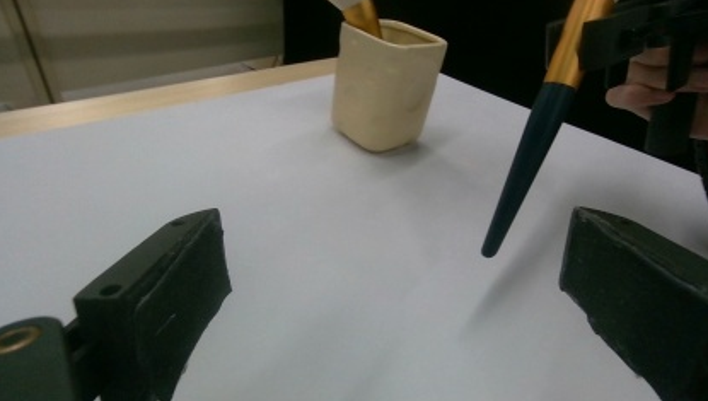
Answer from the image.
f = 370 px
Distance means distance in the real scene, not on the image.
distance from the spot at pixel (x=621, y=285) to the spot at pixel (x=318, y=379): 0.153 m
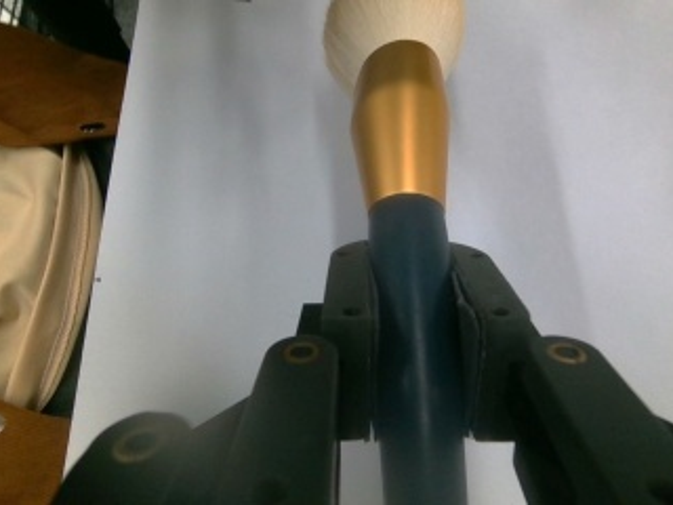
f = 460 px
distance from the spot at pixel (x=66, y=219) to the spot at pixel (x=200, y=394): 0.152 m
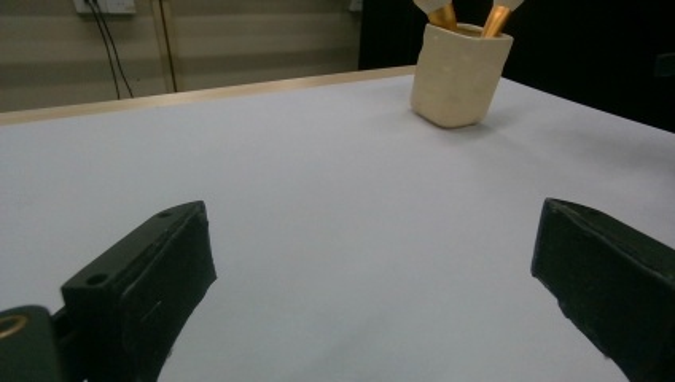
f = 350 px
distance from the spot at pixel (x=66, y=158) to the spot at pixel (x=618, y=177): 0.542 m
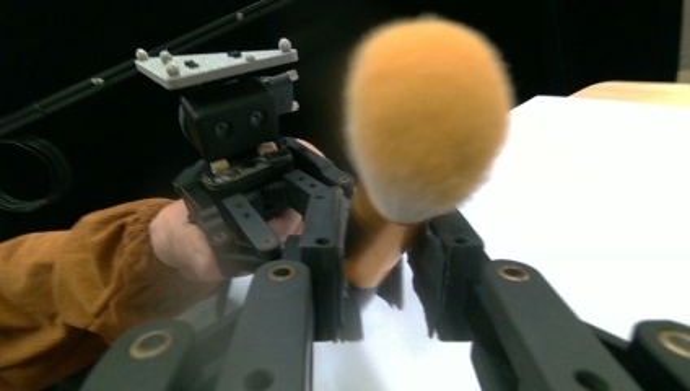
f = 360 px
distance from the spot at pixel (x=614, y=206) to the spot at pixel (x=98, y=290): 0.403 m
